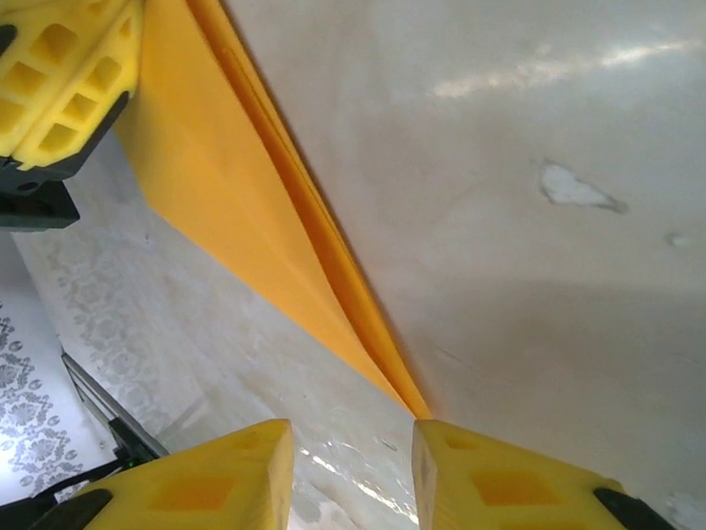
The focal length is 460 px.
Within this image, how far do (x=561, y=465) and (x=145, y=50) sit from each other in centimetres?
14.4

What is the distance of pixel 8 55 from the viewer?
0.104m

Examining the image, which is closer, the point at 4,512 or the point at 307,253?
the point at 307,253

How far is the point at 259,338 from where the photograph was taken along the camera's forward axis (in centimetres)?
15.5

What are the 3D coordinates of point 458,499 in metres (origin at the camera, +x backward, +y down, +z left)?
(-0.061, 0.032, -0.014)

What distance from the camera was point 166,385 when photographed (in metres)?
0.272

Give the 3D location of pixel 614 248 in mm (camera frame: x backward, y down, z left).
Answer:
(-63, -2, -36)

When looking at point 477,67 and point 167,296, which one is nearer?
point 477,67

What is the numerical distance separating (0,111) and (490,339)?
0.424ft

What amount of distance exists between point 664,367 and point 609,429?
0.016 meters

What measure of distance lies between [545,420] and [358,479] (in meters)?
0.078

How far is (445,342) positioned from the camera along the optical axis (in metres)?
0.093

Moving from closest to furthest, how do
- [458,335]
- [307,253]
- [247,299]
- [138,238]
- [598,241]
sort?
[598,241]
[458,335]
[307,253]
[247,299]
[138,238]

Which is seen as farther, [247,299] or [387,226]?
[247,299]

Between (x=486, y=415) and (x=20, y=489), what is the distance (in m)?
0.739

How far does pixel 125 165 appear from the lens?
18.2 centimetres

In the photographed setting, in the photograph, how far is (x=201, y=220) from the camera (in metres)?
0.149

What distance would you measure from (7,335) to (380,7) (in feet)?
2.215

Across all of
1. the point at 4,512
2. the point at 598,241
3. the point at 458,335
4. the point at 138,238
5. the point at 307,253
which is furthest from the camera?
the point at 4,512

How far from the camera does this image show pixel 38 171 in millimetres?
135

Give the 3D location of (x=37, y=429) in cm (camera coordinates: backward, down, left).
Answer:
(-60.2, 22.2, 42.4)

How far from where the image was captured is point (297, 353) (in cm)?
13.9

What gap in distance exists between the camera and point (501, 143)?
0.227 ft
